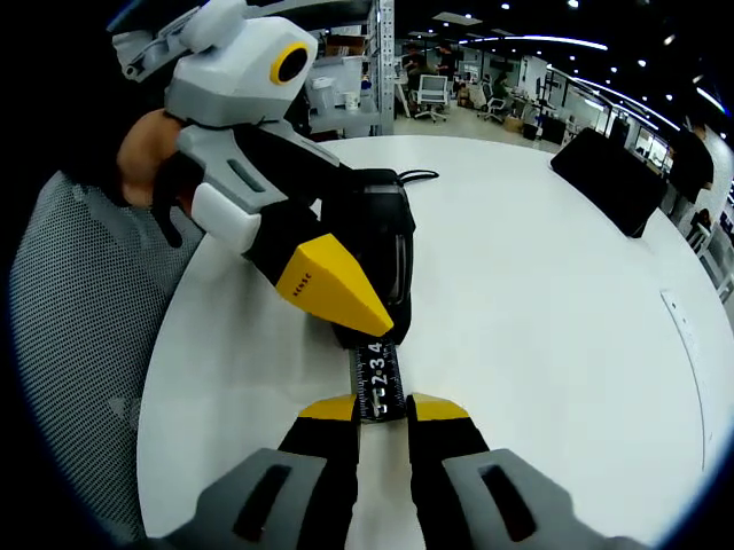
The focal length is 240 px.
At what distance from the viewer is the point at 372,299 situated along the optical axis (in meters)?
0.099

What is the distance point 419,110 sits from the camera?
3454 millimetres

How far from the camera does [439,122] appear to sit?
131.27 inches

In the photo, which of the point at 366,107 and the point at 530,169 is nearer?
the point at 530,169

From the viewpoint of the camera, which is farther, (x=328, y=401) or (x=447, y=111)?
(x=447, y=111)

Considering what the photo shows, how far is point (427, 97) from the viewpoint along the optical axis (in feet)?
9.941

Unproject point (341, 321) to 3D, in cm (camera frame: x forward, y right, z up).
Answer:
(10.1, -1.4, -1.7)

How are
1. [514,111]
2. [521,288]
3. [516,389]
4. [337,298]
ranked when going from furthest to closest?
[514,111], [521,288], [516,389], [337,298]

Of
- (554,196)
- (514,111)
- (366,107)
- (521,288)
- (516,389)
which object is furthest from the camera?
(514,111)

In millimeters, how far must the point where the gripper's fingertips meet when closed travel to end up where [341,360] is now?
32

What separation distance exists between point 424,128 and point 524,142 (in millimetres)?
1665

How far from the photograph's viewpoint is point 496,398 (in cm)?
11.8

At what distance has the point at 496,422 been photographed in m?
0.109

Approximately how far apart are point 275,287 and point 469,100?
219.73 inches

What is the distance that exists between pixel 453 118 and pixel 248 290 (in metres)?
4.759

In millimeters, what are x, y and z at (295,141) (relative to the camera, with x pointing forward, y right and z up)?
(139, -54, 95)

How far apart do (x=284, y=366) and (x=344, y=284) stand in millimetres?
82

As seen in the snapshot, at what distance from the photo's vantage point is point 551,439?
0.094m

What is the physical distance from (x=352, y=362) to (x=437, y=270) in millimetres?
97

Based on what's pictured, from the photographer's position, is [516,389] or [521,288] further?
[521,288]

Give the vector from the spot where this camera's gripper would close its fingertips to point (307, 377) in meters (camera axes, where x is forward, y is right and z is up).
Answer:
(0.007, -0.044, 0.005)

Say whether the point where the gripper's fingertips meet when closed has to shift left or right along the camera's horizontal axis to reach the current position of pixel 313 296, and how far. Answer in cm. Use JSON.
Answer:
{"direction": "left", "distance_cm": 2.9}

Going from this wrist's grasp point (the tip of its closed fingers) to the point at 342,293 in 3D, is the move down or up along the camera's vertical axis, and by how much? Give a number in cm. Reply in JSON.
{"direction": "up", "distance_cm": 5.7}

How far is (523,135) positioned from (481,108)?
1136mm

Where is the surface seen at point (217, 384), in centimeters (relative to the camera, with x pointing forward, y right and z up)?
(12.6, -10.5, -6.9)

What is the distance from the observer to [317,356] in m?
0.142

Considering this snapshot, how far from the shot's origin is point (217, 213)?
79 millimetres
